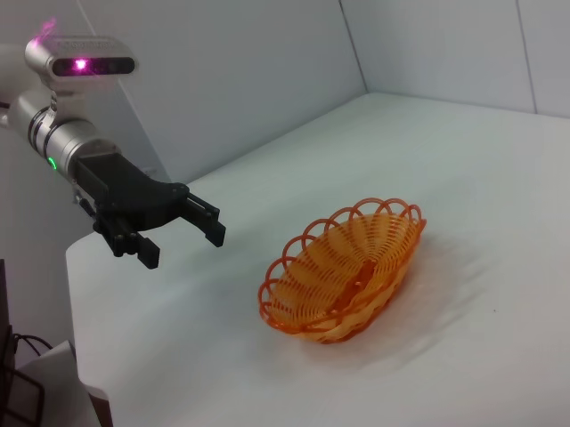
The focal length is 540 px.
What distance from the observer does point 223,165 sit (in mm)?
981

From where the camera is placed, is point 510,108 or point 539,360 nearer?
point 539,360

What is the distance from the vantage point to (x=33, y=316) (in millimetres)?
1171

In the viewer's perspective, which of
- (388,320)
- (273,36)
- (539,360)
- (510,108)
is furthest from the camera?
(273,36)

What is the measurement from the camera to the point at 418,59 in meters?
0.833

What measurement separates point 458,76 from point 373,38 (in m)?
0.214

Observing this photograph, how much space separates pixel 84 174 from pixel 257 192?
0.328 metres

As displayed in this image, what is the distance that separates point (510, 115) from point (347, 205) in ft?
0.801

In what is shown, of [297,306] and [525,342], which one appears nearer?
[525,342]

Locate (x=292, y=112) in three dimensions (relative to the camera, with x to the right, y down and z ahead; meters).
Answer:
(0.003, -0.190, 1.000)

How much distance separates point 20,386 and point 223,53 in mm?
656

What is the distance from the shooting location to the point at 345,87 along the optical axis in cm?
102.3

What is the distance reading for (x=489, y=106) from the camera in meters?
0.736

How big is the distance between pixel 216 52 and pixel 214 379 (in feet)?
2.061

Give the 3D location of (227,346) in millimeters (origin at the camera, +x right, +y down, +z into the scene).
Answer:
(-57, 118, 484)

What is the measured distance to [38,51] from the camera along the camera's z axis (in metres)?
0.444

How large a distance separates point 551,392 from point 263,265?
330 mm

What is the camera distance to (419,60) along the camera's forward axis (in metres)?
0.832

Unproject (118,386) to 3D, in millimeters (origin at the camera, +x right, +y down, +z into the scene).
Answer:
(-156, 156, 493)

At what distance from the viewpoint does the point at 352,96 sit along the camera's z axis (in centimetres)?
103.2

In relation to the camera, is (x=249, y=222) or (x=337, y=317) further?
(x=249, y=222)

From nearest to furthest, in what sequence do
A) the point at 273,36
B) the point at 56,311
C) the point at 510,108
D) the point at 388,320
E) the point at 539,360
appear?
1. the point at 539,360
2. the point at 388,320
3. the point at 510,108
4. the point at 273,36
5. the point at 56,311

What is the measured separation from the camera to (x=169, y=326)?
55.2 cm
